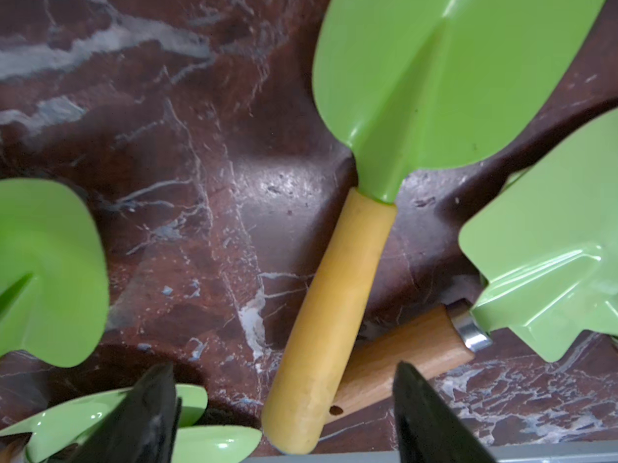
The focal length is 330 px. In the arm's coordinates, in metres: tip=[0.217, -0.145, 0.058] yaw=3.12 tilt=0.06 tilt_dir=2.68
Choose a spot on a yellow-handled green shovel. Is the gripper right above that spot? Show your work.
Yellow-handled green shovel: at (451, 27)
Going straight down, the gripper lands at: (275, 262)
Gap right in the picture ≈ 0.050 m
Gap up in the picture ≈ 0.083 m
Picture right, in the arm's axes = (cos(yaw), sin(yaw)) = (cos(3.12), sin(3.12)) = (-1.000, 0.022)
Picture up, in the arm's axes = (-sin(yaw), cos(yaw)) = (-0.022, -1.000)
Move = gap right * picture right + gap up * picture up = 0.050 * (-1.000, 0.022) + 0.083 * (-0.022, -1.000) = (-0.052, -0.082) m
Target = tip + move = (0.217, -0.145) + (-0.052, -0.082) = (0.165, -0.227) m
Length of the move = sqrt((-0.052)^2 + (-0.082)^2) = 0.097 m
Lined up (within 0.02 m)? 0.097 >= 0.02, so no
